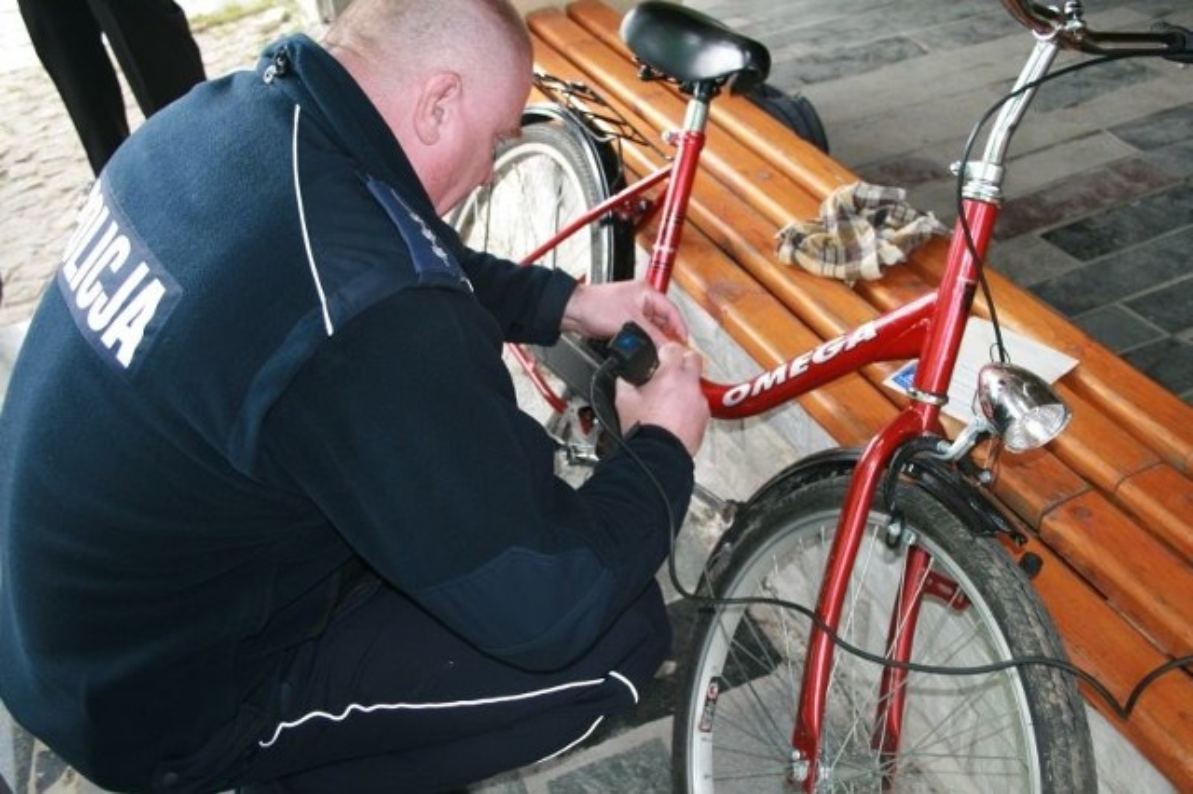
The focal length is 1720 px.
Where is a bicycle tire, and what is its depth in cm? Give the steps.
Location: (938, 705)
Opposite edges: (696, 634), (1080, 698)
Apparent span = sqrt((1080 - 696)^2 + (698 - 634)^2) = 389 px
Actual span: about 54.0 cm
Distance = focal length * actual span / apparent span = 1720 * 54.0 / 389 = 238.8 cm
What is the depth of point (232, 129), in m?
1.91
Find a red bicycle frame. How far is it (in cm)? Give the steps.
Location: (822, 366)
Opposite edges: (705, 97), (890, 757)
Apparent span = sqrt((890 - 705)^2 + (757 - 97)^2) = 685 px
Actual span: about 86.5 cm
Distance = focal length * actual span / apparent span = 1720 * 86.5 / 685 = 217.2 cm
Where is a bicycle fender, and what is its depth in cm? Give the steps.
Location: (845, 463)
Opposite edges: (737, 511), (990, 496)
Apparent span = sqrt((990 - 737)^2 + (511 - 496)^2) = 253 px
Actual span: about 30.3 cm
Distance = focal length * actual span / apparent span = 1720 * 30.3 / 253 = 206.0 cm
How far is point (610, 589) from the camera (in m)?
1.96
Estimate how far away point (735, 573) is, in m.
2.34
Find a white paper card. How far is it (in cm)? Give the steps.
Location: (983, 356)
Opposite edges: (886, 384), (1074, 358)
Apparent span = sqrt((1074 - 886)^2 + (384 - 358)^2) = 190 px
Actual span: about 27.9 cm
Distance = focal length * actual span / apparent span = 1720 * 27.9 / 190 = 252.6 cm
